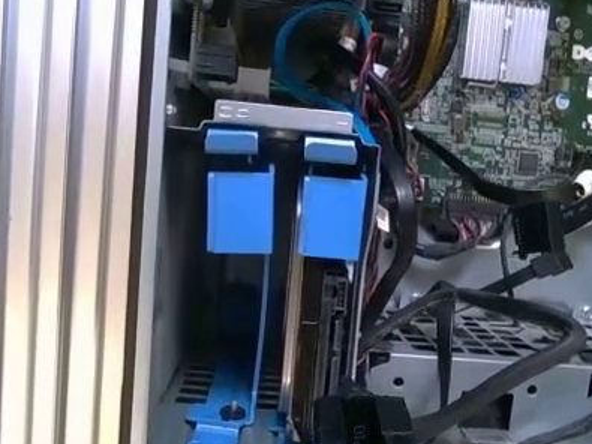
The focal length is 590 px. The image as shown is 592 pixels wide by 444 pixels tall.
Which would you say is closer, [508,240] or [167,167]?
[167,167]

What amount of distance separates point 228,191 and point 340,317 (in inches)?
2.26

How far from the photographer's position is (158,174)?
177 mm

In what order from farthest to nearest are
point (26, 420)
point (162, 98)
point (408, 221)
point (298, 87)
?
1. point (26, 420)
2. point (298, 87)
3. point (408, 221)
4. point (162, 98)

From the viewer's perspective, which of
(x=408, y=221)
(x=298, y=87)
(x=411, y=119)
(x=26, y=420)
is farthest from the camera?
(x=26, y=420)

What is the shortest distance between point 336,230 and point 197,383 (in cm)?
11.6

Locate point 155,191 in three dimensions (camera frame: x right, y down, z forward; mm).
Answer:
(-42, -9, 178)

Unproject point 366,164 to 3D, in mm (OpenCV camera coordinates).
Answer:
(23, -19, 197)

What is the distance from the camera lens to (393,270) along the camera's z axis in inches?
9.28

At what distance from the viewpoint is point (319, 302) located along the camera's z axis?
0.201 metres

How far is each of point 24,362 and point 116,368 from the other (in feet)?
0.177

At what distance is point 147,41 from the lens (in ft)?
0.570

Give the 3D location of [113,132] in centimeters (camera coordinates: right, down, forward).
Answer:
(-10.5, -5.1, 34.3)

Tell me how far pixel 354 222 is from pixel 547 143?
0.188m

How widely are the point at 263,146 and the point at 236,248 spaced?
0.035 metres

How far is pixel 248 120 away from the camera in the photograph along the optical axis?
189 mm

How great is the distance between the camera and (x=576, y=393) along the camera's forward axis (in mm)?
259

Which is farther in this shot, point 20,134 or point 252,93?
point 20,134

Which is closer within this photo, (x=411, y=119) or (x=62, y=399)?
(x=411, y=119)

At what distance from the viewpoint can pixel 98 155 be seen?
1.129ft

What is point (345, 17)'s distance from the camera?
242 mm

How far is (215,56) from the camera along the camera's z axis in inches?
7.98

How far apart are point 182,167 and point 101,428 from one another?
223mm
